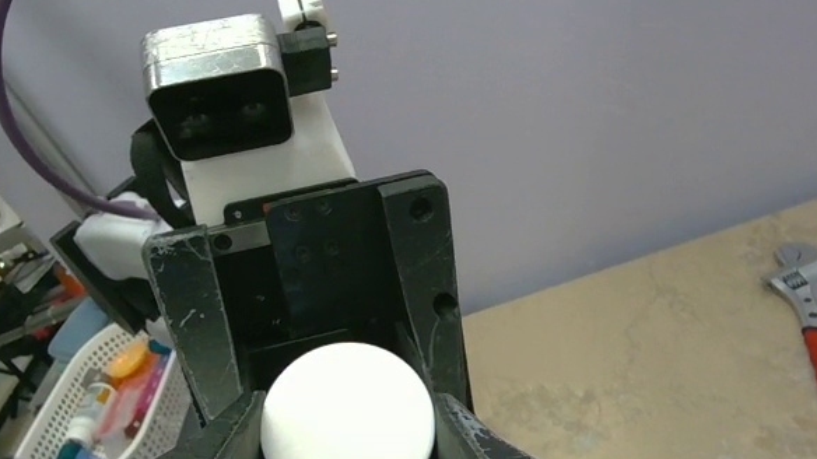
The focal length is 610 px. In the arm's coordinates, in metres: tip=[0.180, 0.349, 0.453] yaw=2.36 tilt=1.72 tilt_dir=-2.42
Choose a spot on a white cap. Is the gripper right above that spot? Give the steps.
White cap: pixel (349, 426)
Going straight down, the gripper lands at: (352, 386)
Gap right in the picture ~ 0.000 m
Gap up in the picture ~ -0.014 m
Picture right, in the arm's axes = (cos(yaw), sin(yaw)) = (cos(2.36), sin(2.36)) = (-0.710, 0.704)
Picture up, in the arm's axes = (-sin(yaw), cos(yaw)) = (-0.704, -0.710)
Move = gap right * picture right + gap up * picture up = 0.000 * (-0.710, 0.704) + (-0.014) * (-0.704, -0.710) = (0.010, 0.010) m
Target = tip + move = (0.180, 0.349) + (0.010, 0.010) = (0.190, 0.359) m
Length of the move = sqrt(0.010**2 + 0.010**2) = 0.014 m
Lined up (within 0.02 m)? 0.014 < 0.02, so yes
